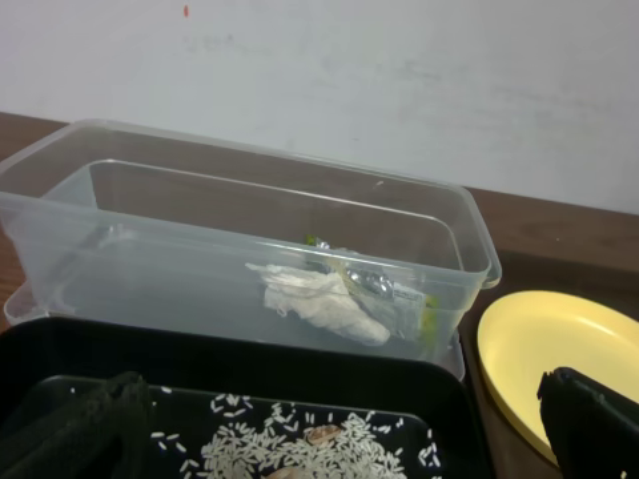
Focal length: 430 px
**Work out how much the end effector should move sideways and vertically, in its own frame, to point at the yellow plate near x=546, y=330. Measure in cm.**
Move 17.3 centimeters to the right and 15.9 centimeters down.

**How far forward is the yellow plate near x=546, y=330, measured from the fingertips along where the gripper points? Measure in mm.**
Around 226 millimeters to go.

